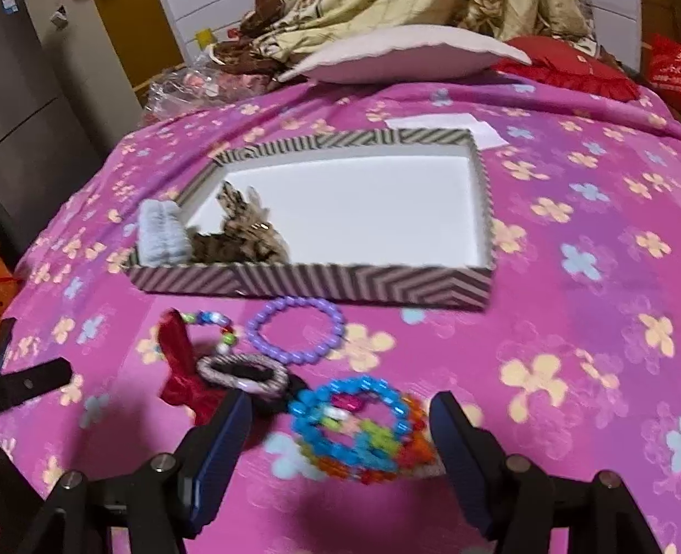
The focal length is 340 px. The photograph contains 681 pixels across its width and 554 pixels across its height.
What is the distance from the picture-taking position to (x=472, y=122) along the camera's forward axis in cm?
41.9

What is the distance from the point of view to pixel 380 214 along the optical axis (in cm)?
30.9

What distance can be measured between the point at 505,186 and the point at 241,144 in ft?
1.290

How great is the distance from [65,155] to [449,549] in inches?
67.30

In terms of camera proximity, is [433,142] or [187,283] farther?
[433,142]

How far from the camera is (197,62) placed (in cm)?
89.0

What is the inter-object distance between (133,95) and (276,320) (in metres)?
1.646

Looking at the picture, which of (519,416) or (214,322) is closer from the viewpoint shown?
(519,416)

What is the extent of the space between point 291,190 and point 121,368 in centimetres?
26.0

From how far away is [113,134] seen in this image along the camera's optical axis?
1410 mm

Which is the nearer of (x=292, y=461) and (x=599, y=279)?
(x=292, y=461)

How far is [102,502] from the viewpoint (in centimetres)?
5.3

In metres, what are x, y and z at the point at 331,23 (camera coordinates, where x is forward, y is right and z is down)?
(0.797, -0.024, -0.759)

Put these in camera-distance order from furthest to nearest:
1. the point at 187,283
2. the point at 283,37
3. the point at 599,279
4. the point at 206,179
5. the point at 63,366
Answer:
the point at 283,37 > the point at 206,179 > the point at 187,283 > the point at 599,279 > the point at 63,366

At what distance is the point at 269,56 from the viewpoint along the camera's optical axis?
0.817 meters

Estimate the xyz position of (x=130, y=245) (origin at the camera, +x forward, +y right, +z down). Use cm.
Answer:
(38.3, -27.8, -4.8)

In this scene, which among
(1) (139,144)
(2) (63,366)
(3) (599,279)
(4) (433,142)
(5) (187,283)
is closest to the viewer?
(2) (63,366)

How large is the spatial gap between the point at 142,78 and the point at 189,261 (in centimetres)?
144.3

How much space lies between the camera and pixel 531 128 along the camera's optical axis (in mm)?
397

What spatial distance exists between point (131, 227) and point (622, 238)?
2.016ft

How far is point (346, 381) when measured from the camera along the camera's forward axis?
194mm

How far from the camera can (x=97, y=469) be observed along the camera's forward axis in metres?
0.188

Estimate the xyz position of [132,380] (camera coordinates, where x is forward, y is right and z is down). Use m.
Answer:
(0.242, -0.182, 0.086)
